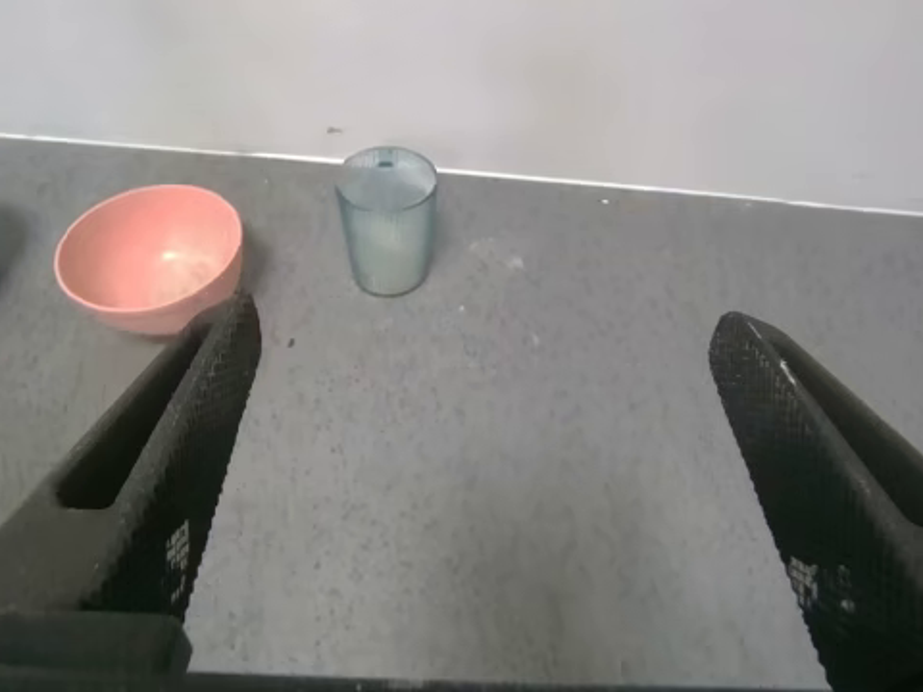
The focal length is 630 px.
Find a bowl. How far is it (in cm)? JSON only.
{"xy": [150, 258], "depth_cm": 56.4}
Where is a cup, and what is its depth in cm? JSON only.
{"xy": [389, 220], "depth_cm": 49.2}
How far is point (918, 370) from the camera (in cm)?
54.1
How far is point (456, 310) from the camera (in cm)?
56.8
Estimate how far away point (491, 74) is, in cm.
60.2
